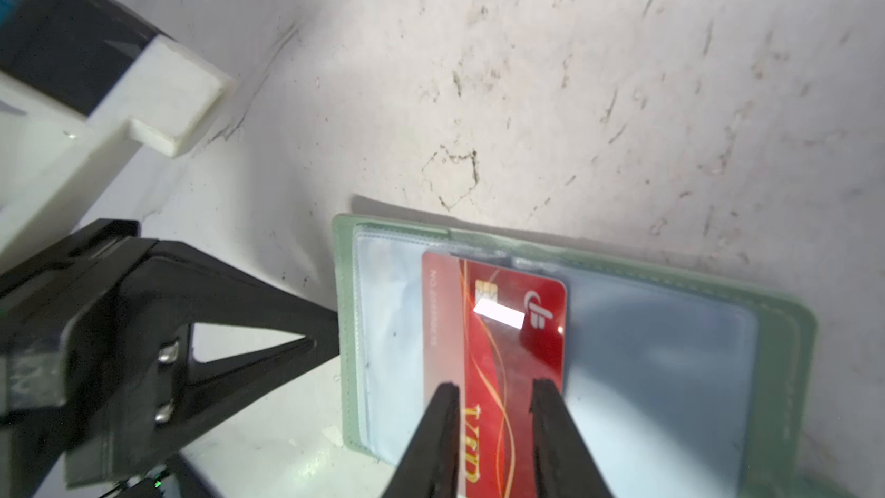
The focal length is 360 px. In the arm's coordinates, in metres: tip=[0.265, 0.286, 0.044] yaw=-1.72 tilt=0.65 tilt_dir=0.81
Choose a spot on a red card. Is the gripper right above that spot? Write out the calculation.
Red card: pixel (501, 338)
Spot straight below the gripper: (536, 356)
Gap right in the picture ≈ -0.013 m
Gap up in the picture ≈ 0.002 m
Picture right, in the arm's axes = (cos(yaw), sin(yaw)) = (cos(-1.72), sin(-1.72)) = (-0.149, -0.989)
Picture up, in the arm's axes = (-sin(yaw), cos(yaw)) = (0.989, -0.149)
Move = gap right * picture right + gap up * picture up = -0.013 * (-0.149, -0.989) + 0.002 * (0.989, -0.149) = (0.004, 0.013) m
New position = tip + move = (0.265, 0.286) + (0.004, 0.013) = (0.269, 0.299) m
Distance to move = sqrt(0.004^2 + 0.013^2) = 0.014 m
Lined up (within 0.02 m)? 0.014 < 0.02, so yes
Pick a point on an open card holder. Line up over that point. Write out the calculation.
Open card holder: pixel (346, 327)
Spot straight below the gripper: (536, 356)
Gap right in the picture ≈ -0.091 m
Gap up in the picture ≈ -0.012 m (as if seen from straight overhead; perspective puts the point's pixel above the landing spot)
Picture right, in the arm's axes = (cos(yaw), sin(yaw)) = (cos(-1.72), sin(-1.72)) = (-0.149, -0.989)
Picture up, in the arm's axes = (-sin(yaw), cos(yaw)) = (0.989, -0.149)
Move = gap right * picture right + gap up * picture up = -0.091 * (-0.149, -0.989) + (-0.012) * (0.989, -0.149) = (0.002, 0.092) m
New position = tip + move = (0.265, 0.286) + (0.002, 0.092) = (0.267, 0.378) m
Distance to move = sqrt(0.002^2 + 0.092^2) = 0.092 m
Lined up already (within 0.02 m)? 0.092 >= 0.02, so no
